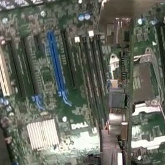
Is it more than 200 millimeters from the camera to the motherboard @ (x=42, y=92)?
yes

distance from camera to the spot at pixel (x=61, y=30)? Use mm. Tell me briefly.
364 millimeters, roughly.

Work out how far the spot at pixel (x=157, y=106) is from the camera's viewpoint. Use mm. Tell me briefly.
373 millimeters or so.

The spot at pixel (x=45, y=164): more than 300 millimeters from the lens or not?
yes

